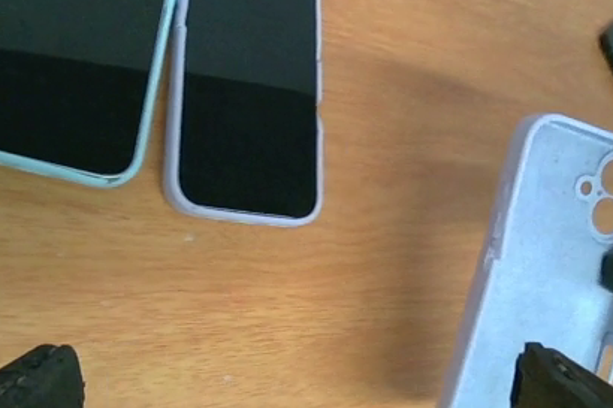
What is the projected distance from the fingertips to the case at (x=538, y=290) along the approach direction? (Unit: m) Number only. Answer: 0.135
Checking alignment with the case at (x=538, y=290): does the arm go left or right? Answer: right
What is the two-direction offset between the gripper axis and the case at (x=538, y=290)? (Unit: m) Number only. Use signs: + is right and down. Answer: 0.103, 0.083
